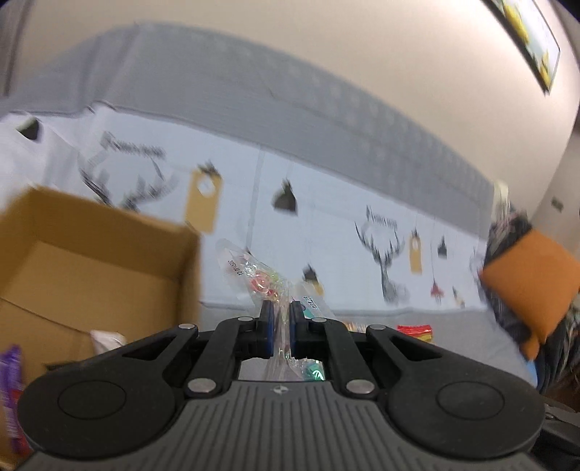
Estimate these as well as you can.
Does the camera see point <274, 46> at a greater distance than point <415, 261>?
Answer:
No
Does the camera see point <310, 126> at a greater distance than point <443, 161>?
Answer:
No
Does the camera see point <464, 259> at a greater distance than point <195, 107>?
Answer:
Yes
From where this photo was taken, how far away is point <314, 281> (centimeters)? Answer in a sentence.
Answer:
Seen from the camera, point <314, 281> lies at a depth of 54.0 cm.
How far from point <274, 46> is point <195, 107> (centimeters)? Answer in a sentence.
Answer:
Measured point to point, point <195, 107> and point <274, 46> are 32.0 cm apart.
